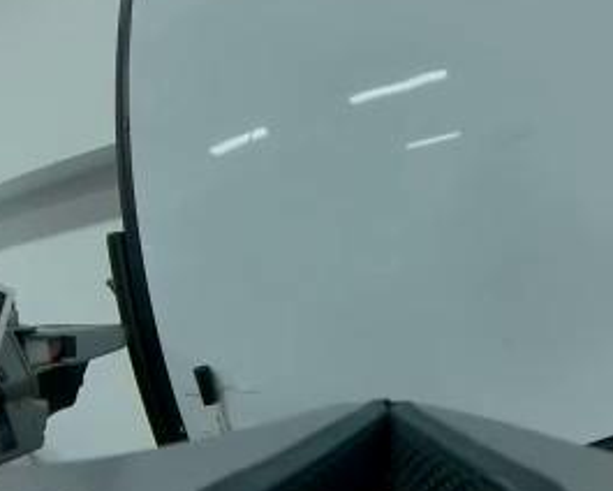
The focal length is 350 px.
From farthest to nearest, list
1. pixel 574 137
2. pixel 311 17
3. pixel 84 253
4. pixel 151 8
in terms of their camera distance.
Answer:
1. pixel 84 253
2. pixel 151 8
3. pixel 311 17
4. pixel 574 137

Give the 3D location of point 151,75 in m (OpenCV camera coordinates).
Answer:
(-0.182, -0.187, 0.372)

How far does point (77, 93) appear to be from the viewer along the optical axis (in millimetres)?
883

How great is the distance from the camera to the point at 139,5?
0.38 m

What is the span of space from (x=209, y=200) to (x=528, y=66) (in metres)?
0.33

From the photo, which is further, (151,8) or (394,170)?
(151,8)

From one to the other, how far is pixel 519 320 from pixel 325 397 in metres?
0.19

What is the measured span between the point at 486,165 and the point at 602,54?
0.17 meters

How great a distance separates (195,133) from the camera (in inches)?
13.89

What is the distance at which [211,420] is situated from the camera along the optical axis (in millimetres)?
361

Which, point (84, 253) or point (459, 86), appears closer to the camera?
point (459, 86)

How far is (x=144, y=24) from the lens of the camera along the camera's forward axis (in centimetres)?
37.8

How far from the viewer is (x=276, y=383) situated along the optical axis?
0.34 metres

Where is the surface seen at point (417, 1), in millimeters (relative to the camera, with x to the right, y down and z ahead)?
(95, -233, 276)

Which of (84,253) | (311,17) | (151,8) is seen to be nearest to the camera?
(311,17)

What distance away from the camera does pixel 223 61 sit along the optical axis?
343 mm

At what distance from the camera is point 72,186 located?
40.45 inches

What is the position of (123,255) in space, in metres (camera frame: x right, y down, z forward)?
(-0.200, 0.012, 0.380)

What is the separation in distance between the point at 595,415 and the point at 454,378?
0.495 feet

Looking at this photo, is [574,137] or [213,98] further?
[213,98]

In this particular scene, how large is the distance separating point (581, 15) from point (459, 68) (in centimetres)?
14.6

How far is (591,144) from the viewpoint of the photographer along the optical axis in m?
0.23

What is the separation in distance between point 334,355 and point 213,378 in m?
0.13
